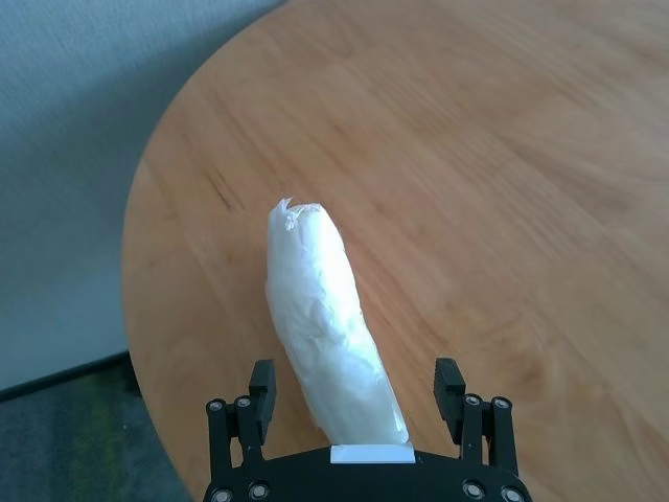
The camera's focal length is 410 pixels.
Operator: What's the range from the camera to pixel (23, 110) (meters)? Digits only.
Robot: 0.43
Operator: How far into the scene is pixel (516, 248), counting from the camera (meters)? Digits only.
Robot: 0.25
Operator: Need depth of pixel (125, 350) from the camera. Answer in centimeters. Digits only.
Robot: 92
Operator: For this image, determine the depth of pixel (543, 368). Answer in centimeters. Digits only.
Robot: 22
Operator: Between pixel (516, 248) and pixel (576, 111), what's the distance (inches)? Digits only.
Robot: 5
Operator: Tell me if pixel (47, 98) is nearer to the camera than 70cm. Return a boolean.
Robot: true
